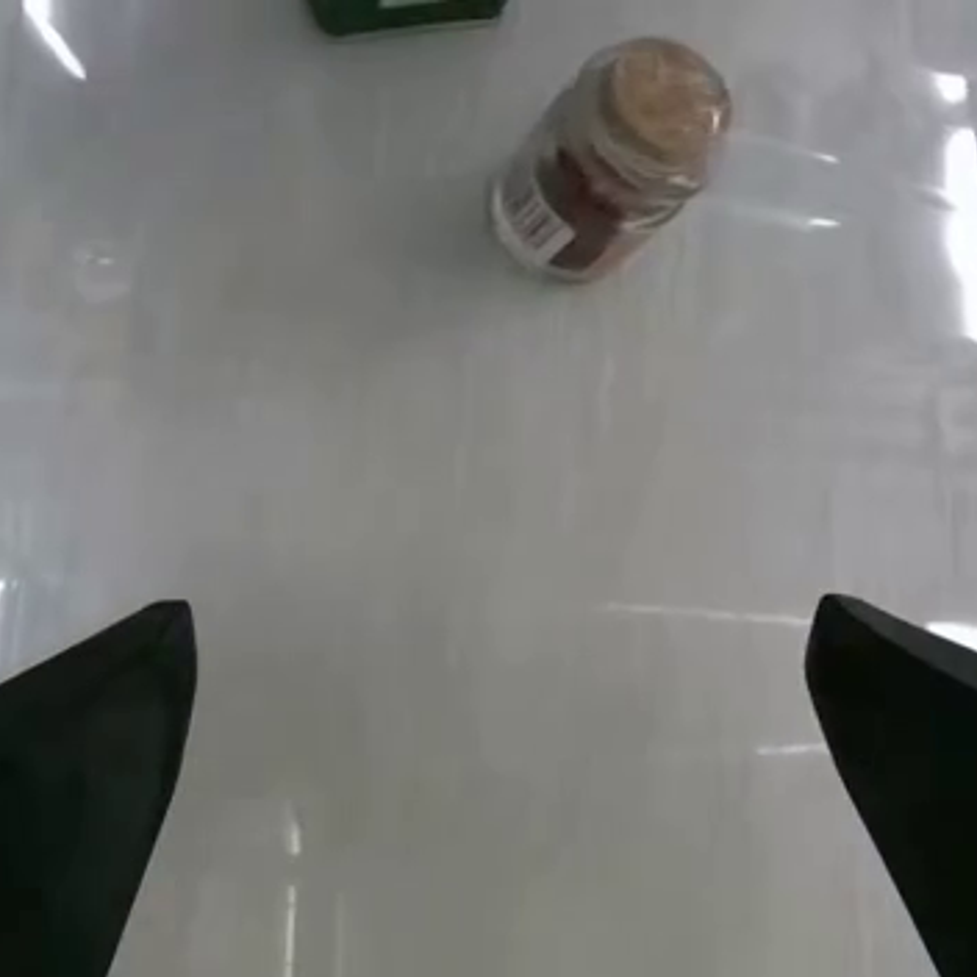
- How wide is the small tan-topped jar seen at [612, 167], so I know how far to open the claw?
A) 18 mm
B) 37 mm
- B) 37 mm
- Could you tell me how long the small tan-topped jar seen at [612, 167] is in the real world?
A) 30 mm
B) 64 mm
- B) 64 mm
